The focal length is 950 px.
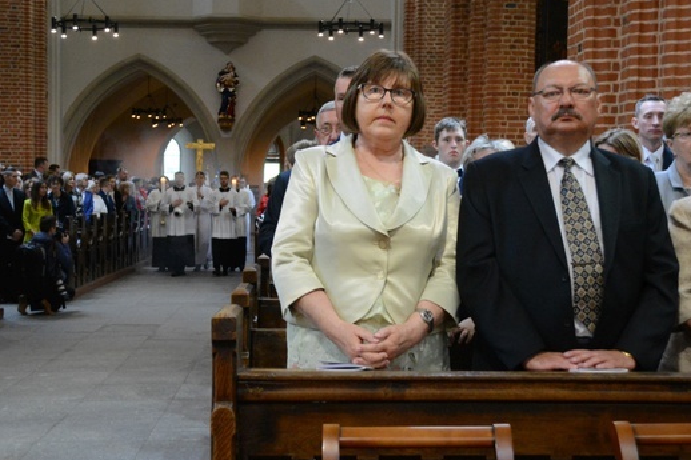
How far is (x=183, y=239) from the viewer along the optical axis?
54.8ft

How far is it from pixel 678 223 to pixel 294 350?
4.43ft

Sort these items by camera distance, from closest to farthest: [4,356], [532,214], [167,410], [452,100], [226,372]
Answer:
[226,372], [532,214], [167,410], [4,356], [452,100]

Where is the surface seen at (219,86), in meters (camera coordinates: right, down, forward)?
(-3.09, -3.54, 23.16)

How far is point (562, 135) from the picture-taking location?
9.76ft

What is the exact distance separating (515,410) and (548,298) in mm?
490

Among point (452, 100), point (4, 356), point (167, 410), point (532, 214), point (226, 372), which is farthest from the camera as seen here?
point (452, 100)

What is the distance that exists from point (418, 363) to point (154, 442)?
3.06m

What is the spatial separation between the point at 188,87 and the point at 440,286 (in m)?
21.2

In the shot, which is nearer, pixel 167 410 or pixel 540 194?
pixel 540 194

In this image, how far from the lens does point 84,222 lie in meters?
13.5

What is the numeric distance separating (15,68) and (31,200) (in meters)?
10.6

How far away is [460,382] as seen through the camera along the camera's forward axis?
2.46 metres

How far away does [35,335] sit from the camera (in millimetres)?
9591

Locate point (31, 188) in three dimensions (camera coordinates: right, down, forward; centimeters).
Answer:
(-382, -50, 1153)

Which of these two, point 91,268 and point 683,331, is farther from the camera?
point 91,268

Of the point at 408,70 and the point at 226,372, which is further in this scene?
the point at 408,70

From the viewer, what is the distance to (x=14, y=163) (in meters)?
20.8

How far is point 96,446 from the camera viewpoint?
553cm

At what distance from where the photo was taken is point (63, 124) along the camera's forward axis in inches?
898

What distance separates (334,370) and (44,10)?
21292 millimetres

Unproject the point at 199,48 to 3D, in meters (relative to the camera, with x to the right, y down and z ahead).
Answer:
(-3.62, -4.49, 23.35)

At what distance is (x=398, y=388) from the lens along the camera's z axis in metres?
2.46
